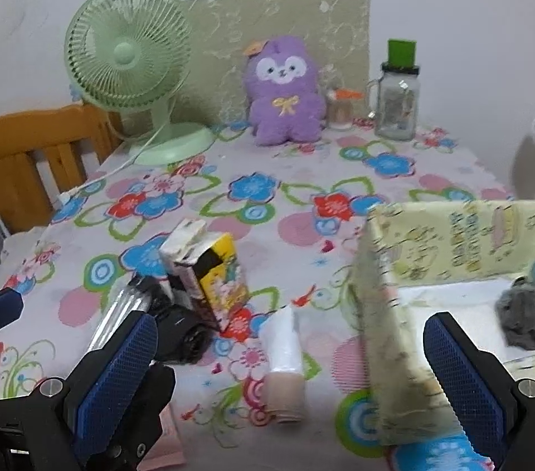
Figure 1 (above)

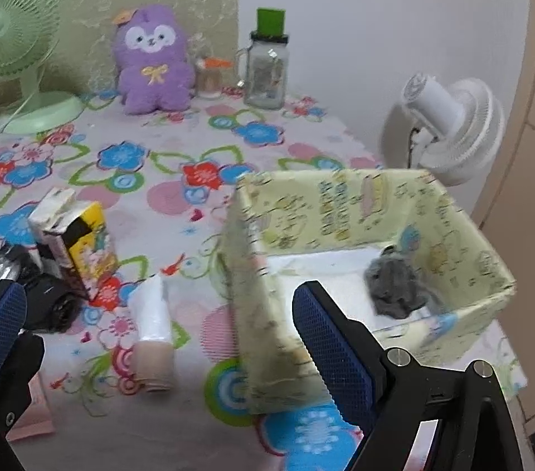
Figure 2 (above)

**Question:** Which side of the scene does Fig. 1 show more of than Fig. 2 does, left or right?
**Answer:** left

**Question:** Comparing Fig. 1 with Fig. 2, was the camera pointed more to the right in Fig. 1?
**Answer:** no

